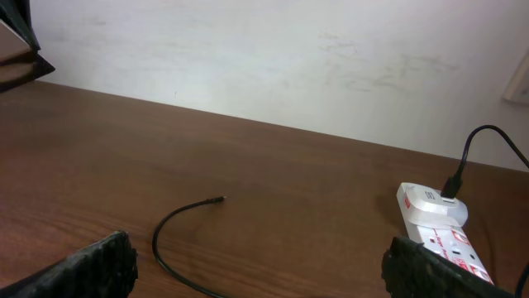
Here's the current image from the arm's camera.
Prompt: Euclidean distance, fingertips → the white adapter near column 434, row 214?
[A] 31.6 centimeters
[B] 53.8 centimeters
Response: A

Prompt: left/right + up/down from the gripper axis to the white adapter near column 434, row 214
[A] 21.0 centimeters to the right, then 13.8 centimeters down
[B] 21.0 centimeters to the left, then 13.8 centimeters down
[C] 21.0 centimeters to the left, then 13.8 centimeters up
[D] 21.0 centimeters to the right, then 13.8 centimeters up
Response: A

